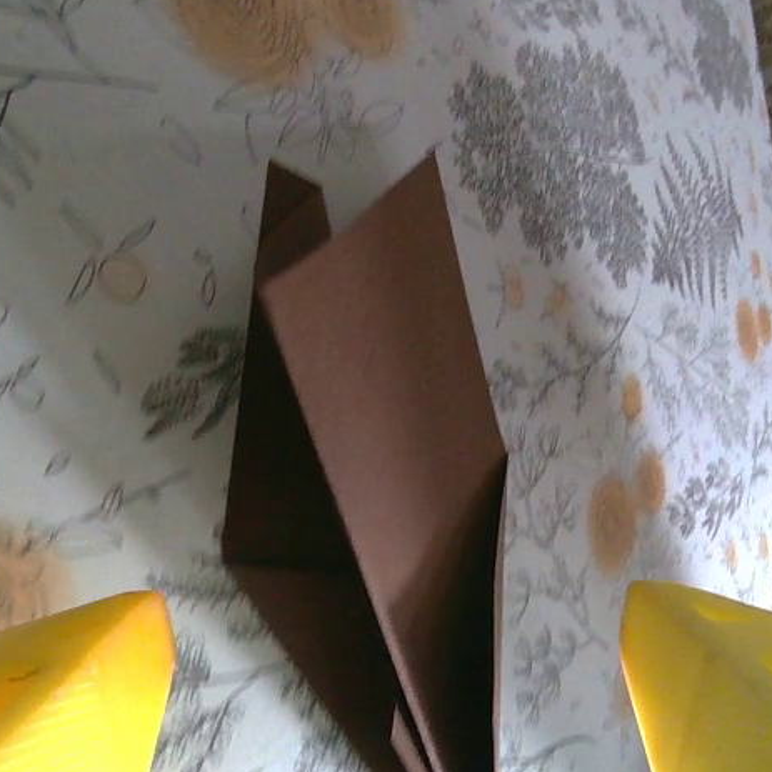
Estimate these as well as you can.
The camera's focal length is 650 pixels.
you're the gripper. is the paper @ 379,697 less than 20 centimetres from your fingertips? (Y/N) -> Y
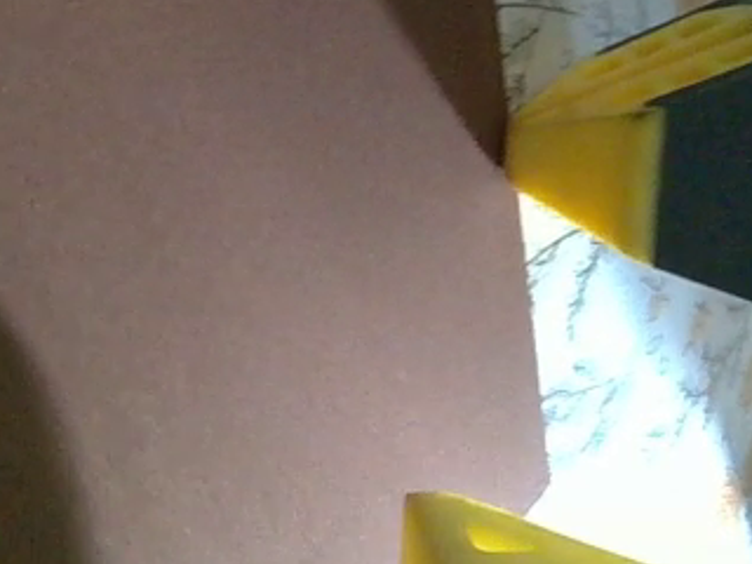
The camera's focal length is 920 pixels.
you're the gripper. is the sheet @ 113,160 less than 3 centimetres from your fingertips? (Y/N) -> N
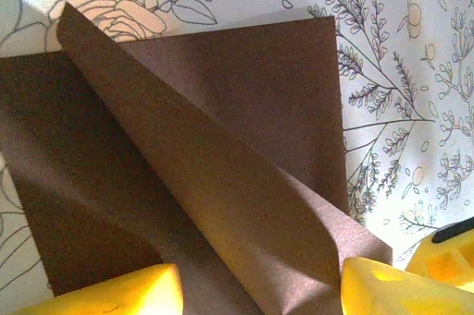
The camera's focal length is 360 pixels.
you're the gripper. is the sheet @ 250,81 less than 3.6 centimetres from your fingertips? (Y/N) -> N
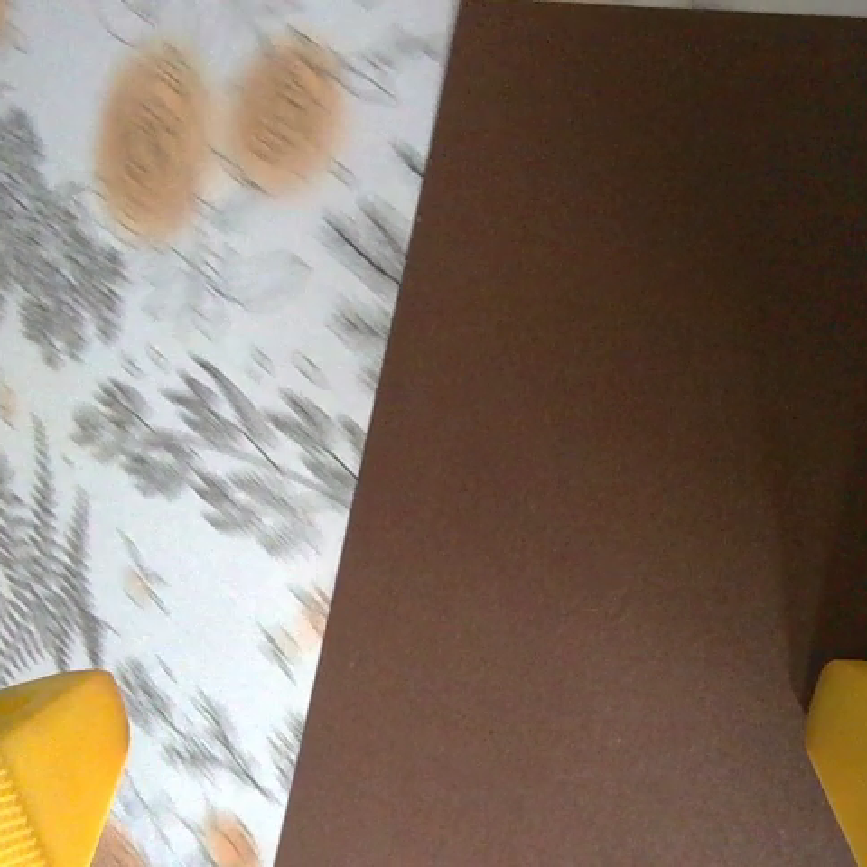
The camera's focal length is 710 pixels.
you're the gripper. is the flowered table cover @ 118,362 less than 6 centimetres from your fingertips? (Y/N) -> N
